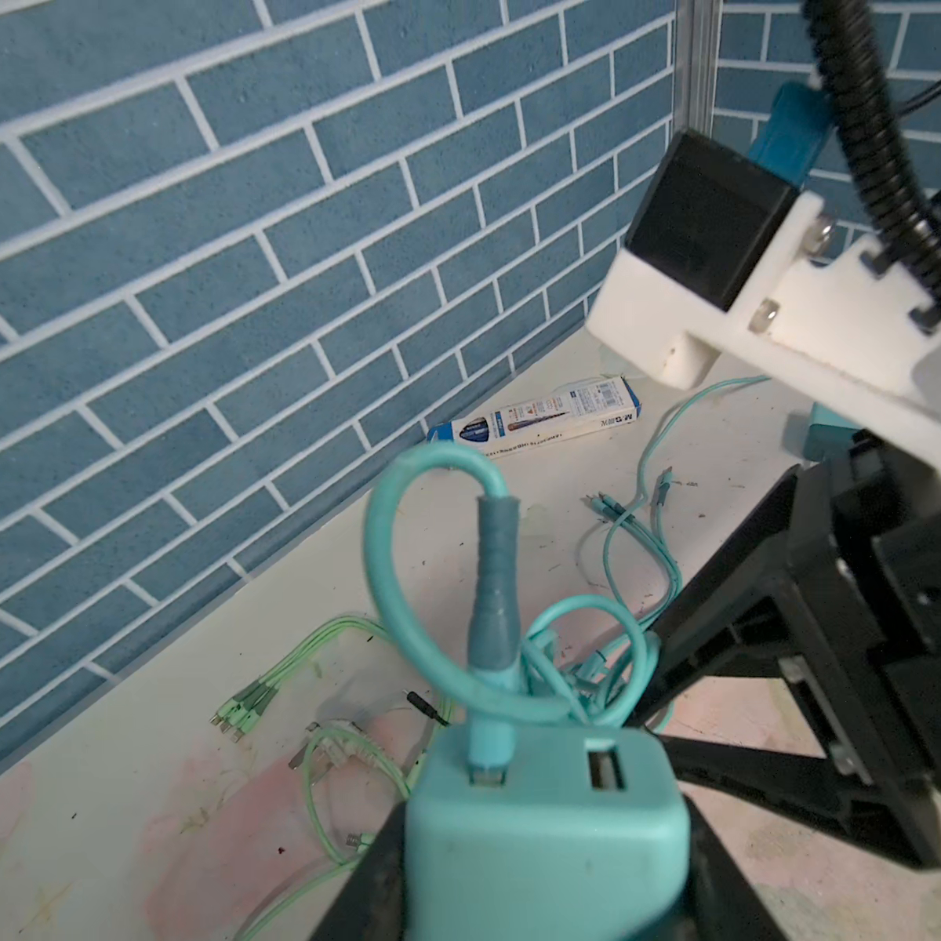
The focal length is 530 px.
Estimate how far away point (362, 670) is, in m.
0.387
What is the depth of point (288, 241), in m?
0.384
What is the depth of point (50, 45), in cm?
26.8
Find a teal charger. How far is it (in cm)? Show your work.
Position in the image: (551, 854)
Opposite edges: (405, 833), (688, 833)
Size in the image = 688 - 405 = 283 px
True size ≈ 3.9 cm
Distance from the camera = focal length × true size / size in the image = 530 × 3.9 / 283 = 7.3 cm
